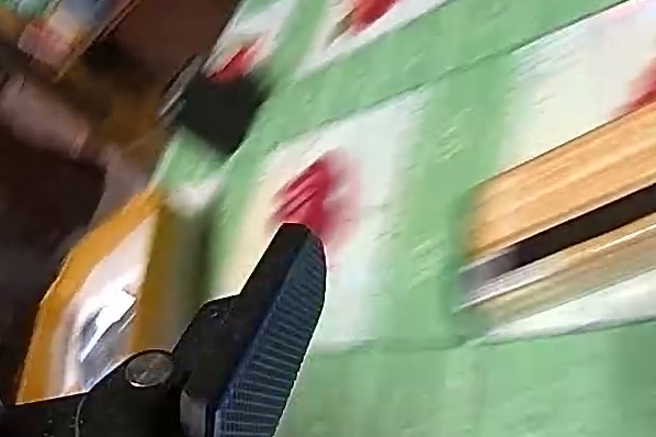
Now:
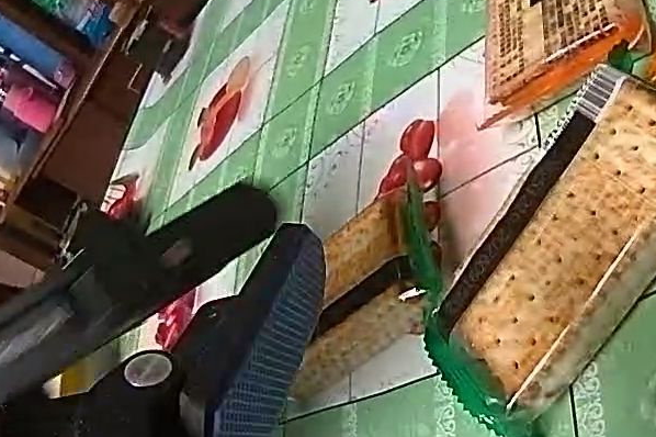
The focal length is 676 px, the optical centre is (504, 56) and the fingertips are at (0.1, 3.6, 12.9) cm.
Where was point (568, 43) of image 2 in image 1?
out of view
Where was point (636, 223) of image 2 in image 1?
out of view
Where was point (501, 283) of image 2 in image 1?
out of view
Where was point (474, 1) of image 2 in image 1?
out of view
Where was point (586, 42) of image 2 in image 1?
out of view
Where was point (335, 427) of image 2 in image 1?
[564, 357]
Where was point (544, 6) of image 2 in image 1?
out of view
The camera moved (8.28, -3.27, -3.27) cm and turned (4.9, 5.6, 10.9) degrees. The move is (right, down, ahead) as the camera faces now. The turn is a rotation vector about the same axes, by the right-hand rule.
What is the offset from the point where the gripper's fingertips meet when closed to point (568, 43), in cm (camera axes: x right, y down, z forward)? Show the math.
In image 1: out of view, so can't triangulate
Estimated depth ~ 21.7 cm
Right of the camera = (x - centre x) * depth / focal length = (568 - 504) * 21.7 / 676 = 2.1 cm
Down from the camera = (y - centre y) * depth / focal length = (43 - 56) * 21.7 / 676 = -0.4 cm
Offset = (right, down, depth) - fingertips = (2.1, -0.4, 21.7) - (0.1, 3.6, 12.9) = (2.0, -4.0, 8.8) cm
Between the fingers? no
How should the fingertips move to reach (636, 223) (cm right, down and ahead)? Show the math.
In image 1: out of view, so can't triangulate
Estimated depth ~ 16.2 cm
Right of the camera ~ 3.3 cm
Down from the camera ~ 4.1 cm
Offset = (right, down, depth) - fingertips = (3.3, 4.1, 16.2) - (0.1, 3.6, 12.9) = (3.2, 0.5, 3.3) cm
Between the fingers? no
